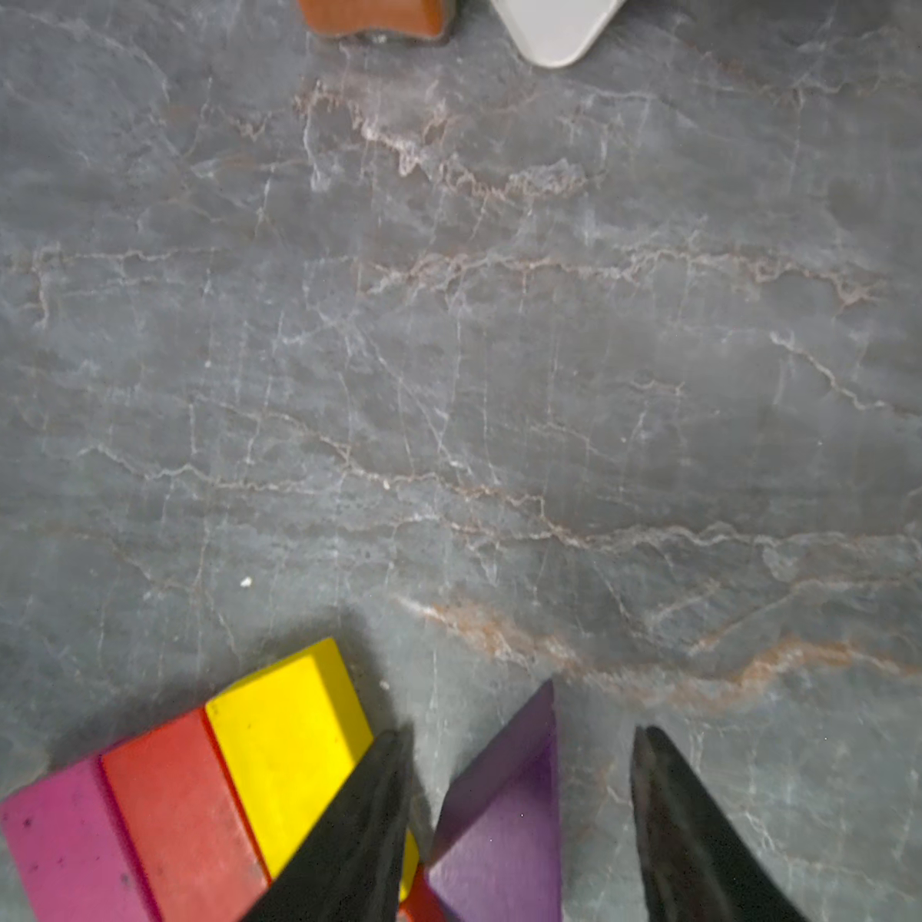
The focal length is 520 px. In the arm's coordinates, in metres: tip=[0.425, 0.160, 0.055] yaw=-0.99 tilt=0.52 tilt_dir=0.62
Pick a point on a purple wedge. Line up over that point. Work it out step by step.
Purple wedge: at (505, 824)
Spot straight below the gripper: (527, 668)
Gap right in the picture ≈ -0.004 m
Gap up in the picture ≈ -0.022 m
Picture right, in the arm's axes = (cos(yaw), sin(yaw)) = (cos(-0.99), sin(-0.99)) = (0.549, -0.836)
Picture up, in the arm's axes = (-sin(yaw), cos(yaw)) = (0.836, 0.549)
Move = gap right × picture right + gap up × picture up = -0.004 × (0.549, -0.836) + (-0.022) × (0.836, 0.549) = (-0.021, -0.009) m
Target = tip + move = (0.425, 0.160) + (-0.021, -0.009) = (0.404, 0.151) m
Length of the move = √((-0.021)² + (-0.009)²) = 0.023 m
Already lined up (within 0.02 m)? 0.023 ≥ 0.02, so no
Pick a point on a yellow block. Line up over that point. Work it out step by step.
Yellow block: at (284, 752)
Spot straight below the gripper: (527, 668)
Gap right in the picture ≈ -0.060 m
Gap up in the picture ≈ -0.015 m
Picture right, in the arm's axes = (cos(yaw), sin(yaw)) = (cos(-0.99), sin(-0.99)) = (0.549, -0.836)
Picture up, in the arm's axes = (-sin(yaw), cos(yaw)) = (0.836, 0.549)
Move = gap right × picture right + gap up × picture up = -0.060 × (0.549, -0.836) + (-0.015) × (0.836, 0.549) = (-0.045, 0.042) m
Target = tip + move = (0.425, 0.160) + (-0.045, 0.042) = (0.380, 0.202) m
Length of the move = √((-0.045)² + 0.042²) = 0.062 m
Already lined up (within 0.02 m)? 0.062 ≥ 0.02, so no
